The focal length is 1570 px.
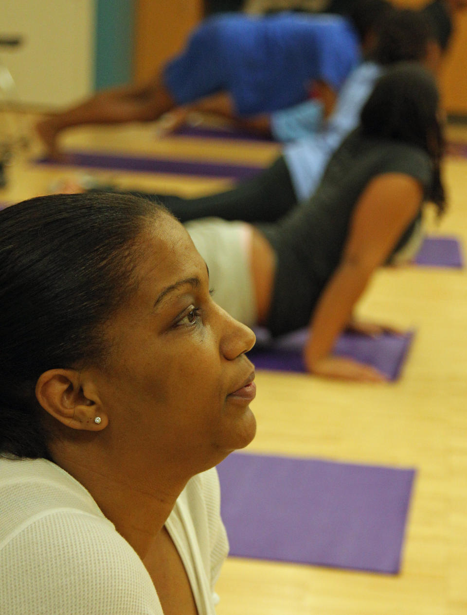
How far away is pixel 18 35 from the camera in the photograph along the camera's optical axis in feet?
18.7

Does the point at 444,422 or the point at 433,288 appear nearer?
the point at 444,422

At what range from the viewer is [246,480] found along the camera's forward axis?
3.43 m

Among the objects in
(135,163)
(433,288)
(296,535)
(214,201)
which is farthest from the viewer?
(135,163)

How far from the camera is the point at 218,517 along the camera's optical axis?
66.7 inches

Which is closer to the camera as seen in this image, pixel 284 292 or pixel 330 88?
pixel 284 292

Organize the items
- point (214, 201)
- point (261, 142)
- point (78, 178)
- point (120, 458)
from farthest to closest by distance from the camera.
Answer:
point (261, 142), point (78, 178), point (214, 201), point (120, 458)

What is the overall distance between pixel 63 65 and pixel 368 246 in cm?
427

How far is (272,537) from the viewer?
305 cm

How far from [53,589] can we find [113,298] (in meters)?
0.24

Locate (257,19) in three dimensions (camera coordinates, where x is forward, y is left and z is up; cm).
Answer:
(1000, -15, 183)

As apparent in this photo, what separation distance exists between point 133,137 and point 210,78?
9.98 feet

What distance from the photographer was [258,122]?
12.5 m

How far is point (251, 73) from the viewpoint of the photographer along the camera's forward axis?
9.76 meters

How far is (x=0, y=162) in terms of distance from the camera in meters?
8.30

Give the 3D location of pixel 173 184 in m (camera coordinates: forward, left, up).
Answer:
(9.08, 0.34, 0.71)

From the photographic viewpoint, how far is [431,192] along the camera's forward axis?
14.8 feet

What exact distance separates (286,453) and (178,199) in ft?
4.75

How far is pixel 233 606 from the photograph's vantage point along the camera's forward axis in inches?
106

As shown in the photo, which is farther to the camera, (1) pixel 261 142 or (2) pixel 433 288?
(1) pixel 261 142

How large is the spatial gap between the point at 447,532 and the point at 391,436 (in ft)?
2.57

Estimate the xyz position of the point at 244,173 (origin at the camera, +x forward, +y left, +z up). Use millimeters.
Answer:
(9826, -71, 840)

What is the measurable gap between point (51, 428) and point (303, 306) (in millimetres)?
3388
